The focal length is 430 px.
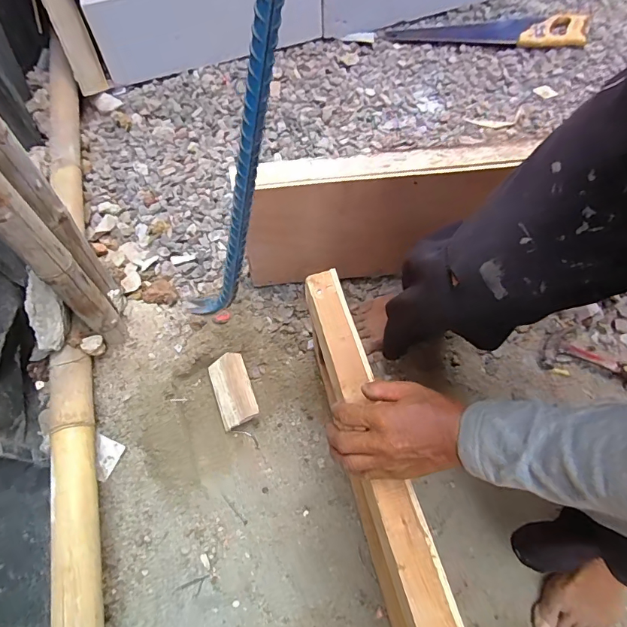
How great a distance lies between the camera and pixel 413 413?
15.93 inches

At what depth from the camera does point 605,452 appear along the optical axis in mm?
285

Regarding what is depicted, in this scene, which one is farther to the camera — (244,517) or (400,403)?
(244,517)

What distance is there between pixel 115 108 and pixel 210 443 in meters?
0.939

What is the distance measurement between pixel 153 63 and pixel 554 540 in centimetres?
137.9

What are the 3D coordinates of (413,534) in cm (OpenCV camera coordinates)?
(10.0, 22.1, 42.7)

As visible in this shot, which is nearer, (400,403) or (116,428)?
(400,403)

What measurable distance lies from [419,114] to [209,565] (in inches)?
43.44

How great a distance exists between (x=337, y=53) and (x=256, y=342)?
940 mm

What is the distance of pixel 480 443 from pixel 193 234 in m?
0.729

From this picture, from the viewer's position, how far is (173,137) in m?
1.090

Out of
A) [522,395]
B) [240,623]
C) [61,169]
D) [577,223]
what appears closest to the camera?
[577,223]

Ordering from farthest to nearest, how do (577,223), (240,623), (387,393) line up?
1. (240,623)
2. (387,393)
3. (577,223)

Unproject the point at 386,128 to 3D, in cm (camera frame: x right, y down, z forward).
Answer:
(18.2, -46.5, 109.4)

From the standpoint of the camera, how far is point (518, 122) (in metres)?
1.100

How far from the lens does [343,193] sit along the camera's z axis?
649mm

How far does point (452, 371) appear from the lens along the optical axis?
2.652ft

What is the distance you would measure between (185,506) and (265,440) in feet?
0.542

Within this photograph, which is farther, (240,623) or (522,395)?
(522,395)

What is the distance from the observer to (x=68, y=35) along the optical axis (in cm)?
100.9

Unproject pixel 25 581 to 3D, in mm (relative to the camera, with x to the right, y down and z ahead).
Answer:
(-380, 355, 542)

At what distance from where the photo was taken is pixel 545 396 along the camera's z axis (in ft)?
2.629

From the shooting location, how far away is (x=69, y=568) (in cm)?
52.0
